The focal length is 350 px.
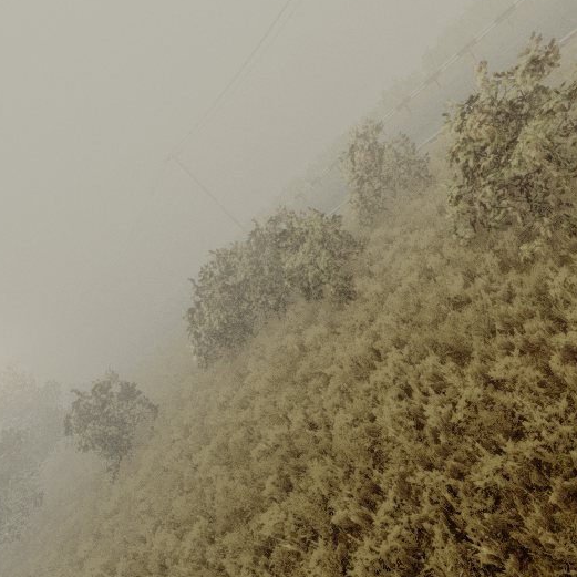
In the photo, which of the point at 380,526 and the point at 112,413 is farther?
the point at 112,413

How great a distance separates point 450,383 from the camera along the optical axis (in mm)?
5736

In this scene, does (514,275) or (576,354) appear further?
(514,275)

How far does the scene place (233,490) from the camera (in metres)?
7.98

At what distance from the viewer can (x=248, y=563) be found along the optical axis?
20.4 ft

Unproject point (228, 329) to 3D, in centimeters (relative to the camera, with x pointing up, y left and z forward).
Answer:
(-154, 223, 1363)

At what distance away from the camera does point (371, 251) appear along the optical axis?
34.8 feet

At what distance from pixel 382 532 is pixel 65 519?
16.7 m

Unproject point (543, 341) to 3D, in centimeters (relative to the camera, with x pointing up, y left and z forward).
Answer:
(-75, -365, 490)

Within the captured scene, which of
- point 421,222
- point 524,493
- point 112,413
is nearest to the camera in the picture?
point 524,493

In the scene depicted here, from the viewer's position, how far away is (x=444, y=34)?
25.4m

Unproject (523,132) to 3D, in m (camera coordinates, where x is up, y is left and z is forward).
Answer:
(2.37, -3.57, 5.17)

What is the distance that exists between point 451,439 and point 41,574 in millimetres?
17965

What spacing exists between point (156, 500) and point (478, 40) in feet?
80.2

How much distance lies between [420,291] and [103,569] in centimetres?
1141

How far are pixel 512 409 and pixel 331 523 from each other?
3367 mm

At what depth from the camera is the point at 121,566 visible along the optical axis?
9.07 metres

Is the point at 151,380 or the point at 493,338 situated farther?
the point at 151,380

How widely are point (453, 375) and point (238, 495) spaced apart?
5.35 metres

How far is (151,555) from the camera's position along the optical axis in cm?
883

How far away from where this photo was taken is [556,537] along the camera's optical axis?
3.41 m

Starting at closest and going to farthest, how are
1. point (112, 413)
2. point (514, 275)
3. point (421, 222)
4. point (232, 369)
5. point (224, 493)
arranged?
point (514, 275) → point (224, 493) → point (421, 222) → point (232, 369) → point (112, 413)

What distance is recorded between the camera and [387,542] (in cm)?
461
